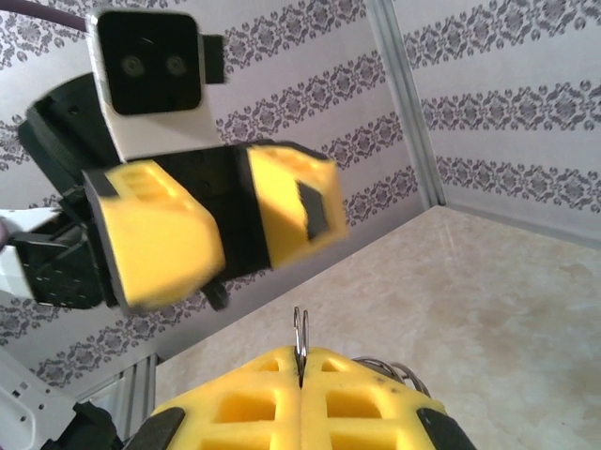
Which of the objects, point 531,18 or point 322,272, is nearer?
point 531,18

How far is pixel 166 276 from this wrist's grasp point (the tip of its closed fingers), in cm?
4.7

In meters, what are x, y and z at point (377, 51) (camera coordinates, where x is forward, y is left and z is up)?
(0.774, -0.161, 0.375)

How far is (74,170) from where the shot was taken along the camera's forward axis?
0.215m

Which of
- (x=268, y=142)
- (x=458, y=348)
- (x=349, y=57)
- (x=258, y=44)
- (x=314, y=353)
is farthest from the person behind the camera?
(x=349, y=57)

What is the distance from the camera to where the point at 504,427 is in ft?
1.234

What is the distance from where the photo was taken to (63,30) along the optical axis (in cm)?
58.7

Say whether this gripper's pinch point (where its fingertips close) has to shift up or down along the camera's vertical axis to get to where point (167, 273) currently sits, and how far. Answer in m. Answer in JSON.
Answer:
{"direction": "up", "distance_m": 0.022}

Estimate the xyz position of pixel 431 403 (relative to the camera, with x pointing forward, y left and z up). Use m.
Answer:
(0.065, -0.023, -0.031)

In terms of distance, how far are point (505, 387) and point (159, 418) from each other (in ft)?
1.504

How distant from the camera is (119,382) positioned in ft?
2.386

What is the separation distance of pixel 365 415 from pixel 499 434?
39.4 centimetres

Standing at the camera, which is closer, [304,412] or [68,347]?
[304,412]

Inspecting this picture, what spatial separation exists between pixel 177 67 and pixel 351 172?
0.684 metres

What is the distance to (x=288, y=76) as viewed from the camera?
727 millimetres

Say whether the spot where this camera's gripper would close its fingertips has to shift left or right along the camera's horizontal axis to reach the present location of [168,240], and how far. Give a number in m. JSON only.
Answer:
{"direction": "left", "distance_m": 0.039}

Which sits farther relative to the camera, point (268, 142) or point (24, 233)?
point (24, 233)

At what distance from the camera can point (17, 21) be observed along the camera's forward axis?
0.565m

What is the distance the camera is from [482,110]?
66.4 cm

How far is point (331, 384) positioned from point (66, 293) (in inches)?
9.93

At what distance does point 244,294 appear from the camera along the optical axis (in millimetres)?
805

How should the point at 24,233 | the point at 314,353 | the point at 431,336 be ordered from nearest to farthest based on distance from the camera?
the point at 314,353
the point at 24,233
the point at 431,336

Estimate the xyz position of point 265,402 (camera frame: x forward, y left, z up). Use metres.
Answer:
(0.071, 0.007, -0.034)

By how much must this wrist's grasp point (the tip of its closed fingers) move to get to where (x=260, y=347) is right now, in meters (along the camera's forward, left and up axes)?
(0.561, 0.072, -0.175)

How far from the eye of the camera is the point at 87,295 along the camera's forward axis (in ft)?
0.835

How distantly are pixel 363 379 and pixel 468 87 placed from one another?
72.1cm

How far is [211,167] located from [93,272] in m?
0.130
